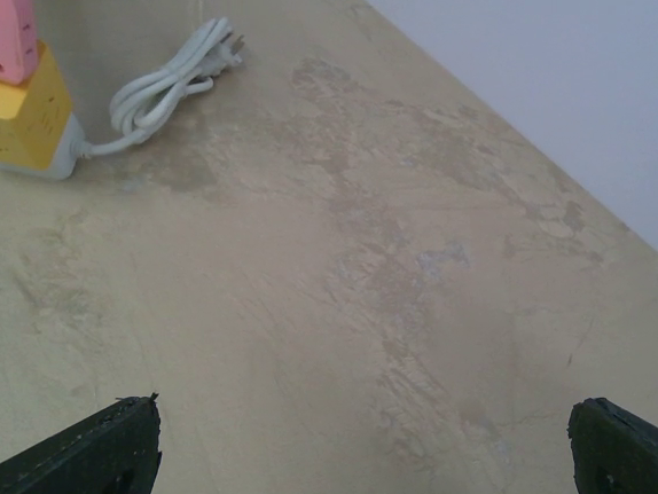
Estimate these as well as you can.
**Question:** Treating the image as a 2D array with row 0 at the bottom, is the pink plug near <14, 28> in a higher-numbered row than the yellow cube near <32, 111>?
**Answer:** yes

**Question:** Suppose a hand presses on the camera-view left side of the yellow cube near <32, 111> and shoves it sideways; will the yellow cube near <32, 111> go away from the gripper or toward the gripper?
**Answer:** toward the gripper

